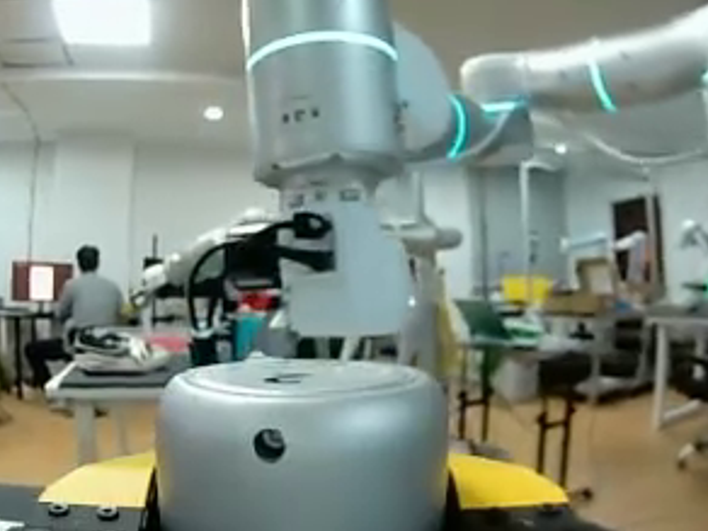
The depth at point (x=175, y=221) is fourteen feet.
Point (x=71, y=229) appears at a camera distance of thirteen feet.
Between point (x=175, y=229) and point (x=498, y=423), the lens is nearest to point (x=498, y=423).
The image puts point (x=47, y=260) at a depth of thirteen feet.
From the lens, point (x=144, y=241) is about fourteen feet away.
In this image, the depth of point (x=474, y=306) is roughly eight feet.
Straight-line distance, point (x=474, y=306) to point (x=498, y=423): four feet.
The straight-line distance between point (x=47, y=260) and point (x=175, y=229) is four feet.
